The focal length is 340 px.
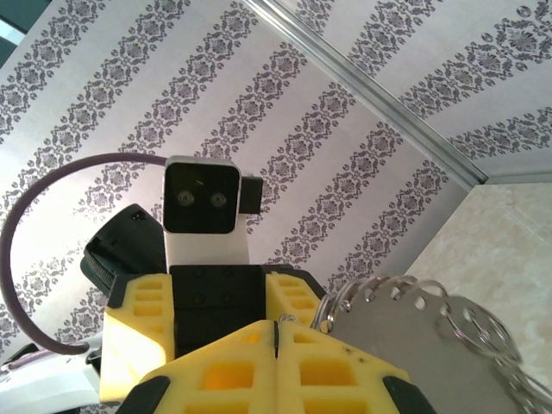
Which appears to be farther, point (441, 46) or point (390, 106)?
point (390, 106)

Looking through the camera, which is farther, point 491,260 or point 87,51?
point 87,51

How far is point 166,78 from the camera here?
72.5cm

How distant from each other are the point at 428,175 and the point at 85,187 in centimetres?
75.3

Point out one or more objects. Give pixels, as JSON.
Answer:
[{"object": "flat grey plate", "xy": [414, 344]}]

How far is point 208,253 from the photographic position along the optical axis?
20.3 centimetres

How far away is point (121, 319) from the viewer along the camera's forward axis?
12.5cm

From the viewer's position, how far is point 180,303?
0.185 metres

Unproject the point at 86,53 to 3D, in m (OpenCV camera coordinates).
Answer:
(-0.404, -0.336, 0.715)

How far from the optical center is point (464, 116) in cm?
59.2

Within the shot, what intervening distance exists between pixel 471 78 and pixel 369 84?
238mm

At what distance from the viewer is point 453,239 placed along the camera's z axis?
0.636m

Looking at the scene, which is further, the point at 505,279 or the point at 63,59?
the point at 63,59

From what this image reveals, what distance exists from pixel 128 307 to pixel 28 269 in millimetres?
790

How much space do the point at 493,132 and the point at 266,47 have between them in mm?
471

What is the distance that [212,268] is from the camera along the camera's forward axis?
0.194 meters

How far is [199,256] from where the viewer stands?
0.202m

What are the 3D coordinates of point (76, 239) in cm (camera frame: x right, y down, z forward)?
(-44.2, 6.3, 74.4)
